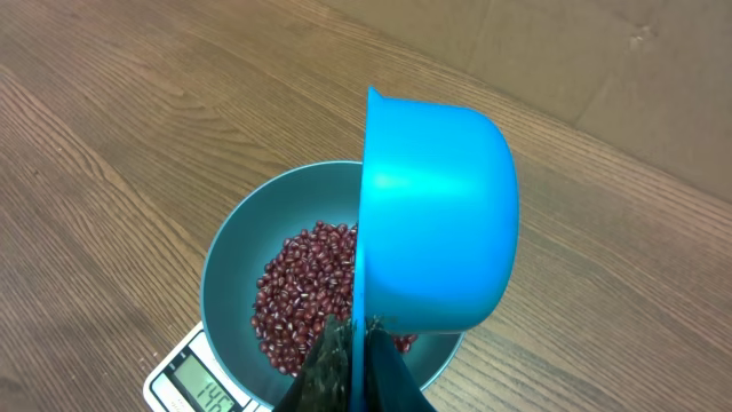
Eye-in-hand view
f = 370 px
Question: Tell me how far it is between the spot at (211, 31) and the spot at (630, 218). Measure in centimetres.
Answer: 57.2 cm

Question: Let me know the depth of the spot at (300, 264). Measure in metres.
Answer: 0.283 m

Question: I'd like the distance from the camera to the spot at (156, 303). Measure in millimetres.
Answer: 320 mm

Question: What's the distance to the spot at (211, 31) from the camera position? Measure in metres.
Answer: 0.525 m

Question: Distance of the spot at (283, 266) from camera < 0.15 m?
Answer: no

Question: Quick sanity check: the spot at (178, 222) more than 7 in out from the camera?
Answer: yes

